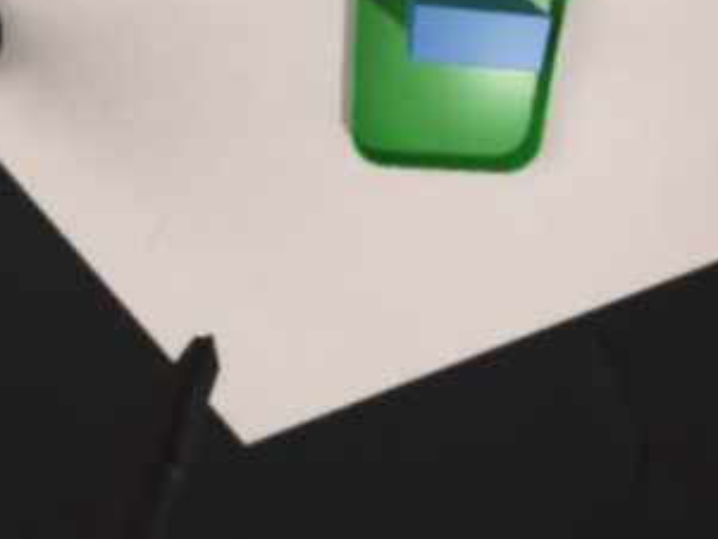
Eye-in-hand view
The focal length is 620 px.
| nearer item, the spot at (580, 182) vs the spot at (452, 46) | The spot at (452, 46). |
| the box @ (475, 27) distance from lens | 13.4 inches. |
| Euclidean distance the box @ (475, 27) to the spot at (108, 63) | 11.0 inches. |
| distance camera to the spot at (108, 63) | 17.9 inches. |
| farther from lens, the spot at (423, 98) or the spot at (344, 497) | The spot at (344, 497). |
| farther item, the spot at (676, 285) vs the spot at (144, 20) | The spot at (676, 285). |
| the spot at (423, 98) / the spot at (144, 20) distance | 8.3 inches. |
